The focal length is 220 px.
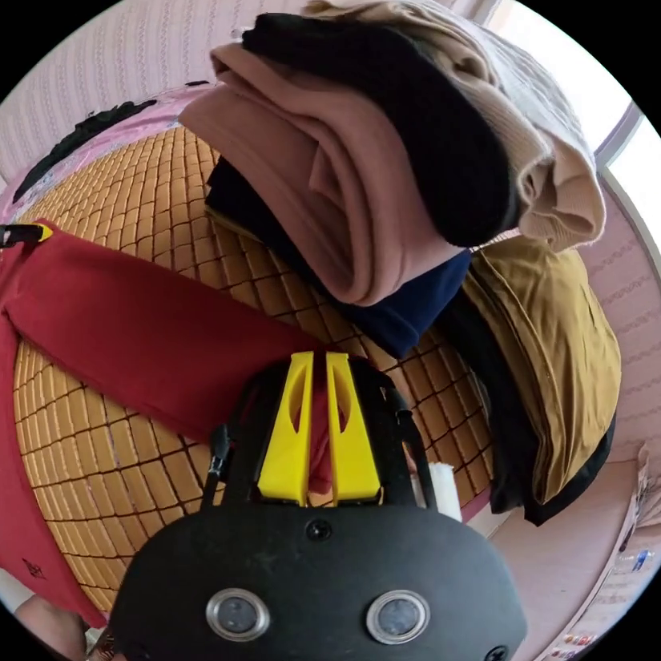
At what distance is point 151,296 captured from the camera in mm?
153

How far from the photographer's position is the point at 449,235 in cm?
8.5

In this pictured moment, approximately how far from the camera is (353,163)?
0.235ft

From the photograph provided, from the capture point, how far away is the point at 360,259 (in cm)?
8.8

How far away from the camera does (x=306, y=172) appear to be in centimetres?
9.8

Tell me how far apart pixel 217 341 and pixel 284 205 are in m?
0.104

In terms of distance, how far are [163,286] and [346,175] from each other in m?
0.171

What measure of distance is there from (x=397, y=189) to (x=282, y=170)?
0.065m

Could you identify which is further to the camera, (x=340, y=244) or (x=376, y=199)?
(x=340, y=244)

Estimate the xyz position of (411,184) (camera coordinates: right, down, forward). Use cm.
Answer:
(3.3, -6.0, 7.9)

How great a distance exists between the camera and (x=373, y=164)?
0.071 metres

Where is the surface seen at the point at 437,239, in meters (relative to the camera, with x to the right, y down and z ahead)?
(0.049, -0.042, 0.093)

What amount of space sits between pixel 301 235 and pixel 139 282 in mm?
160

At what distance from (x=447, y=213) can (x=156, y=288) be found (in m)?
0.210

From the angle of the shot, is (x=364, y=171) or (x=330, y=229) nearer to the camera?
(x=364, y=171)

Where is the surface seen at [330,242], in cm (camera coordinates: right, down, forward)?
(0.0, -4.4, 10.7)

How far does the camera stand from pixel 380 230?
80mm

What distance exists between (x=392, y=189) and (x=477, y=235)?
0.038 m

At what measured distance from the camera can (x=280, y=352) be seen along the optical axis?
0.160m

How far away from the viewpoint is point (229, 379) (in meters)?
0.144
